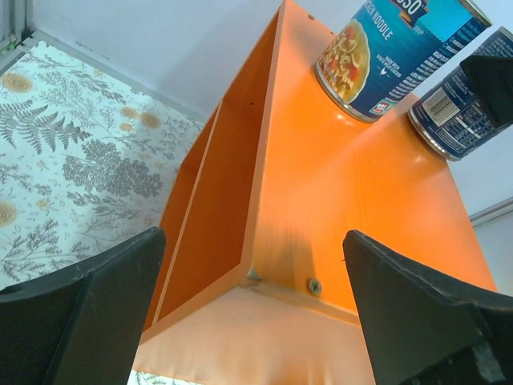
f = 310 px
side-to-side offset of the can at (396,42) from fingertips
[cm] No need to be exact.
Best guess: 11 centimetres right.
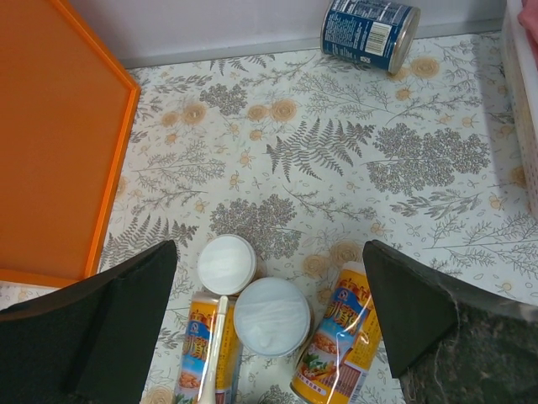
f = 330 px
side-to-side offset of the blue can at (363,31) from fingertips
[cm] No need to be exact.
Best guess: 12 centimetres right.
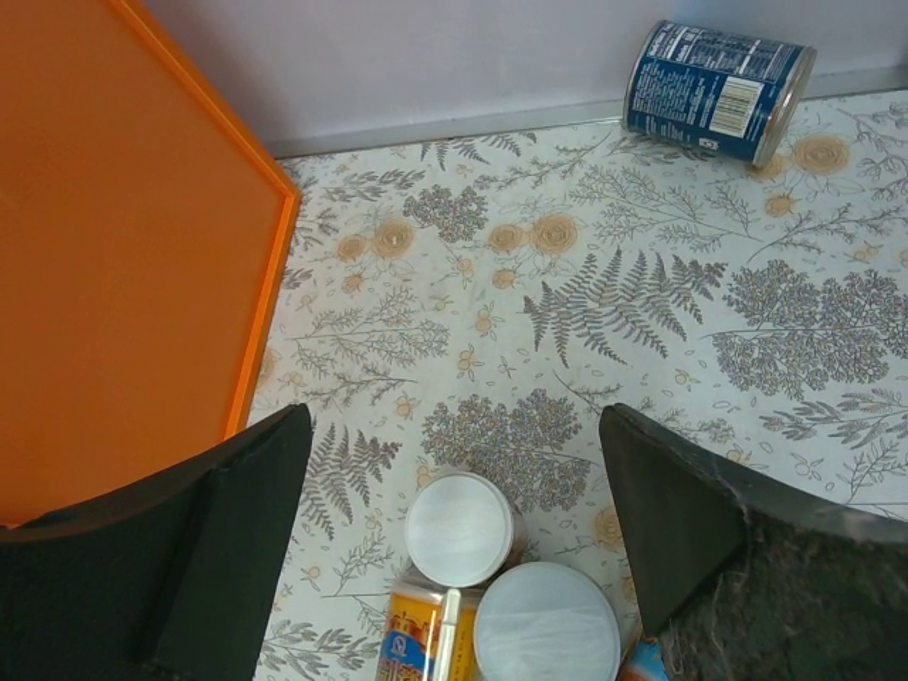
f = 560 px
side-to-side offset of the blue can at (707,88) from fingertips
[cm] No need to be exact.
Best guess: 18 centimetres right.
